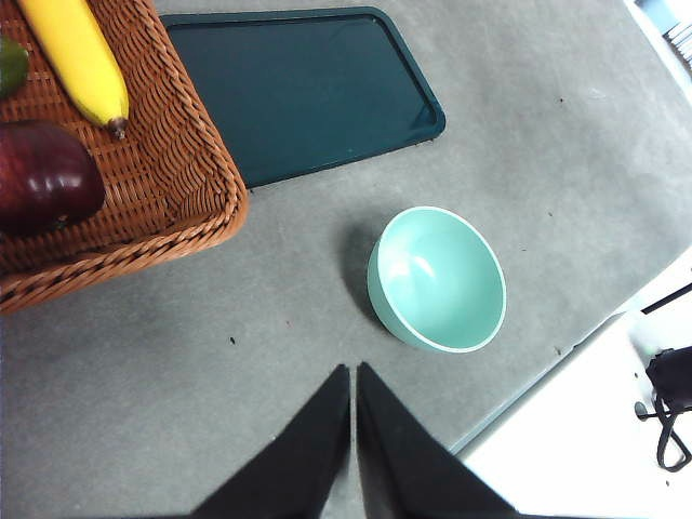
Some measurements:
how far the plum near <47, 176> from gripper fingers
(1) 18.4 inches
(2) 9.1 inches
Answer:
(2) 9.1 inches
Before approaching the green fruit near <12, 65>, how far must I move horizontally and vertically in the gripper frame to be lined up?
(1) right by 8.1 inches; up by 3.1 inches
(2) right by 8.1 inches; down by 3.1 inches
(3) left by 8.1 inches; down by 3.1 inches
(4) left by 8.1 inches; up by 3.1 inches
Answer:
(4) left by 8.1 inches; up by 3.1 inches
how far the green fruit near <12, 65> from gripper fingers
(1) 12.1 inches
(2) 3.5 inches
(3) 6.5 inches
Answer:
(1) 12.1 inches
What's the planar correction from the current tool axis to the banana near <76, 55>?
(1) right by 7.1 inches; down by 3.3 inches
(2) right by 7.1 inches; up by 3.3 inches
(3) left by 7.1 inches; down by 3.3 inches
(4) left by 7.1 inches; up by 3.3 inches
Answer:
(4) left by 7.1 inches; up by 3.3 inches
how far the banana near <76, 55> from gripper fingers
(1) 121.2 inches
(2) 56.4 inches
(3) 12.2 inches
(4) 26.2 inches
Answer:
(3) 12.2 inches
